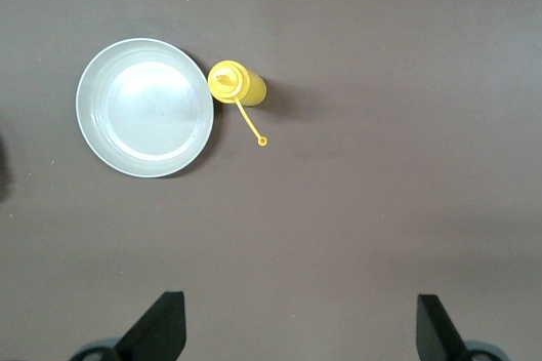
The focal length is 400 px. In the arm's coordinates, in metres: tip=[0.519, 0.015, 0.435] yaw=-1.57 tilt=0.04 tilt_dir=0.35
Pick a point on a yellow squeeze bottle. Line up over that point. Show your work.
Yellow squeeze bottle: at (233, 84)
Going straight down, the gripper lands at: (324, 174)
Gap right in the picture: about -0.097 m
Gap up in the picture: about 0.119 m
Picture right, in the arm's axes = (cos(yaw), sin(yaw)) = (cos(-1.57), sin(-1.57)) = (0.001, -1.000)
Picture up, in the arm's axes = (-sin(yaw), cos(yaw)) = (1.000, 0.001)
Move = gap right * picture right + gap up * picture up = -0.097 * (0.001, -1.000) + 0.119 * (1.000, 0.001) = (0.119, 0.097) m
Target = tip + move = (0.519, 0.015) + (0.119, 0.097) = (0.638, 0.112) m
Distance to move = sqrt(0.119^2 + 0.097^2) = 0.154 m
Lined up already (within 0.02 m)? 0.154 >= 0.02, so no
